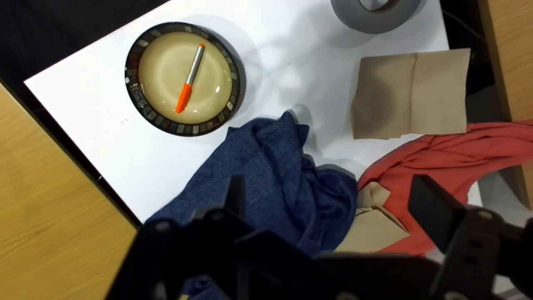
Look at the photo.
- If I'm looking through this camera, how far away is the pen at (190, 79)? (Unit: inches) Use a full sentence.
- The distance from the camera to the pen at (190, 79) is 22.7 in.
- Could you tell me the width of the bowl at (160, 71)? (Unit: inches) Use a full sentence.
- Edge to edge, the bowl at (160, 71) spans 7.9 in.
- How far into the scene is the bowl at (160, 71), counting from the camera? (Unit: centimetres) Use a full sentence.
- The estimated depth of the bowl at (160, 71) from the camera is 56.8 cm.
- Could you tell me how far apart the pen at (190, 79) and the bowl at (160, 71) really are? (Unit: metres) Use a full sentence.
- Taking depth into account, the pen at (190, 79) and the bowl at (160, 71) are 0.055 m apart.
